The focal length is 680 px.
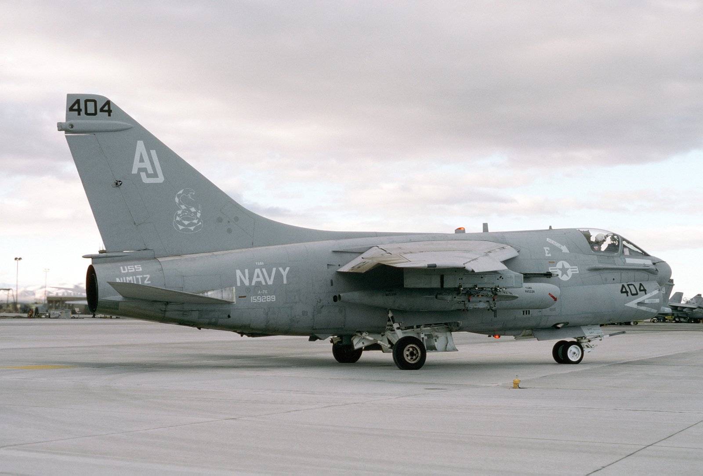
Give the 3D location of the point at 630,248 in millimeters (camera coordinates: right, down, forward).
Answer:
(8986, 333, 21844)

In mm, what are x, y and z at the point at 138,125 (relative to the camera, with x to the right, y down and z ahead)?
(-5661, -2991, 17984)

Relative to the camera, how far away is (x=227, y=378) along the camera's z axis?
51.8ft

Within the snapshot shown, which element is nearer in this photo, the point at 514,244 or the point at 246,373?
the point at 246,373

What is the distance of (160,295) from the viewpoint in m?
16.9

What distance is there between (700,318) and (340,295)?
72.3 metres

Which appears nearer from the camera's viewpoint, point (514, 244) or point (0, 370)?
point (0, 370)

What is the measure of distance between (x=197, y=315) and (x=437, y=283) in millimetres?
6465

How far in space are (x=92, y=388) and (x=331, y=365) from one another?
821 centimetres

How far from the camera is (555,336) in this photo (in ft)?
68.1

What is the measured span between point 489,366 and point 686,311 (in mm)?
68145

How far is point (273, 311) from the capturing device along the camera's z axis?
18.4 m

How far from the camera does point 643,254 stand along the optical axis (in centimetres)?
2194

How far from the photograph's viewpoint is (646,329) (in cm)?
5406

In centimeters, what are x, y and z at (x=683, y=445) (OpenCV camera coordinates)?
(405, 253, 826)

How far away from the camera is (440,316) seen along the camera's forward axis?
19469 millimetres

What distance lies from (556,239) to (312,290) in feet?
26.1

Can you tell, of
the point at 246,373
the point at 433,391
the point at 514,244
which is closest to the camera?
the point at 433,391

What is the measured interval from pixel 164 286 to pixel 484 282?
8515mm

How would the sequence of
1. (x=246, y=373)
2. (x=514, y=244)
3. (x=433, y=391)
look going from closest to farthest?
(x=433, y=391), (x=246, y=373), (x=514, y=244)

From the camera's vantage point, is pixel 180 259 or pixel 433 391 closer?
pixel 433 391

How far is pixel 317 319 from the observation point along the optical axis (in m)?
18.9

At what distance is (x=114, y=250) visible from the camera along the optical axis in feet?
57.0
